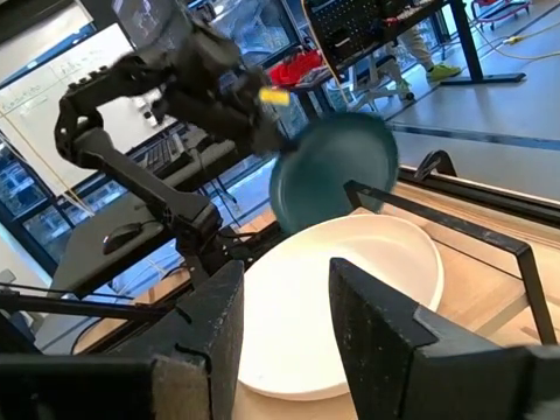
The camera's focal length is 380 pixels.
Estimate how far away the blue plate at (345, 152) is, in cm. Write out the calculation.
Real size ~ 17.5 cm
Edges: (269, 192), (394, 142)
Apparent size = sqrt((394 - 269)**2 + (192 - 142)**2) = 135 px
Distance from the camera = focal length * real size / apparent size = 380 * 17.5 / 135 = 49.3 cm
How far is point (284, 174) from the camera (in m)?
0.519
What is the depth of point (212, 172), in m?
1.012
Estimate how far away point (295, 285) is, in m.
0.340
